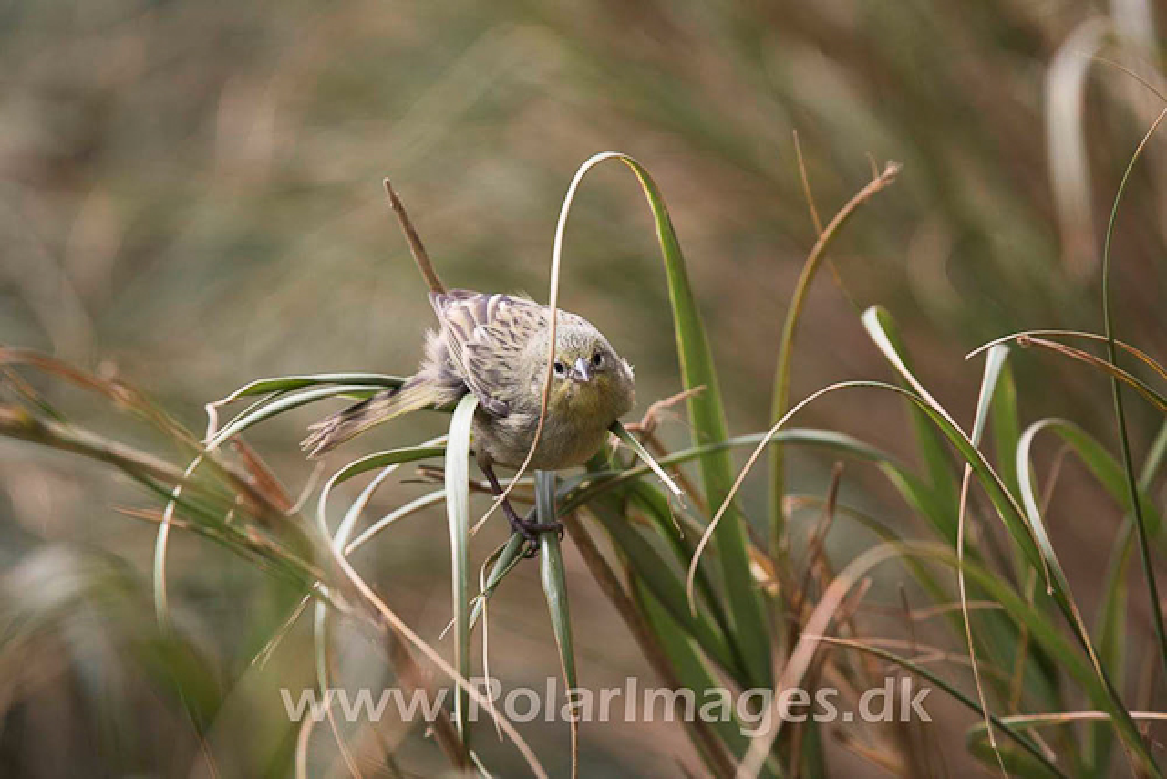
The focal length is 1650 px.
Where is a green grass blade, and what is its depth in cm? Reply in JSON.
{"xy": [712, 433], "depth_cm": 51.2}
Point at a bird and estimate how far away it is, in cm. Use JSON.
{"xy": [502, 382], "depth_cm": 49.5}
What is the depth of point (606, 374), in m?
0.493
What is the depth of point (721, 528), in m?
0.513
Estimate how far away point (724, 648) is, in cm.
51.4
